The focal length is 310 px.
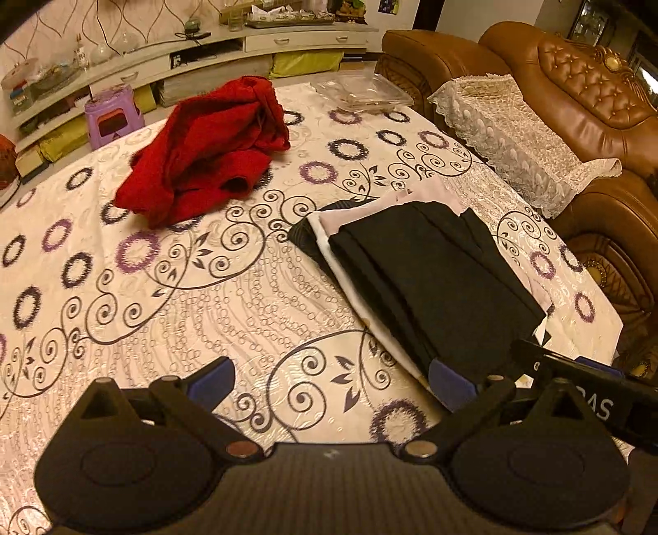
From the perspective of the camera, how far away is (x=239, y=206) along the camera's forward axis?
0.389 m

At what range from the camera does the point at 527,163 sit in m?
0.866

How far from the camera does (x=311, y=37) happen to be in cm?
147.6

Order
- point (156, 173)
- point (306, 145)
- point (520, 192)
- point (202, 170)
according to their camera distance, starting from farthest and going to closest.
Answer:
point (520, 192) → point (306, 145) → point (202, 170) → point (156, 173)

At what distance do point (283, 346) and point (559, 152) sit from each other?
135.7cm

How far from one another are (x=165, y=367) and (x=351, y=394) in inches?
7.50

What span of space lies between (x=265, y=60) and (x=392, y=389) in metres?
1.994

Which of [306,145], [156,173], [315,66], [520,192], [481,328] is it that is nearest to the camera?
[481,328]

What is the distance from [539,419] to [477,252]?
0.276m

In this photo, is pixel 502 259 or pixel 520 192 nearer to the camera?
pixel 502 259

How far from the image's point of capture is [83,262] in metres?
0.311

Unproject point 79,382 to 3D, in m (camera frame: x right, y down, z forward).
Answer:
(-0.280, 0.109, 0.237)

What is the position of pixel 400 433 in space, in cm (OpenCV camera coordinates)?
(6.7, 14.6, 26.8)

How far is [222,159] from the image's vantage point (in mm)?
379

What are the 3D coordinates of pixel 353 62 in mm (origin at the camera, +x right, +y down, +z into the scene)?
(159, -1704, 1878)

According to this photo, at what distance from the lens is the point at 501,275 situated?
293 millimetres

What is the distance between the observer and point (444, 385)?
12.3 centimetres

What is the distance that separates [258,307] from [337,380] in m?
0.113

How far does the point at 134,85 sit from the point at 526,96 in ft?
6.794

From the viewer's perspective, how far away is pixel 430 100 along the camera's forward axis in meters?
1.089

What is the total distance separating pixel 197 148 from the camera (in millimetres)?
340

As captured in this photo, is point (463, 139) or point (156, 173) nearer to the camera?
point (156, 173)

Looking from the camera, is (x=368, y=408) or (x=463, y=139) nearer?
(x=368, y=408)
